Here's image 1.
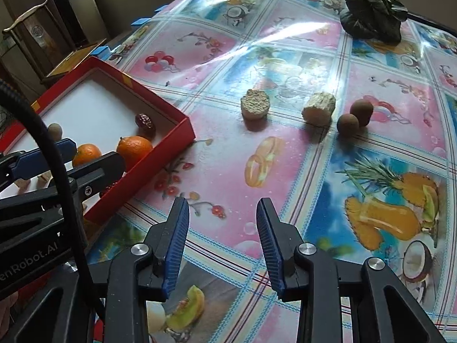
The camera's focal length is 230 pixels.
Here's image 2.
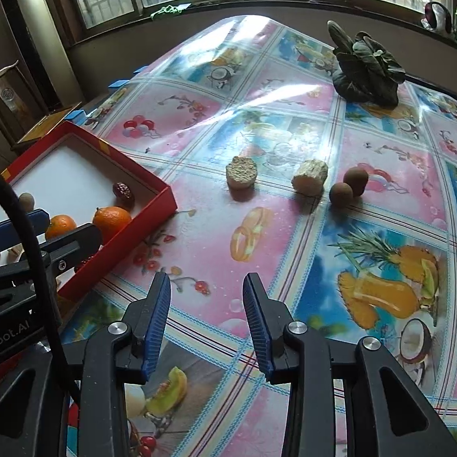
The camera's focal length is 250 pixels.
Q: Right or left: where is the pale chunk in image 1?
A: right
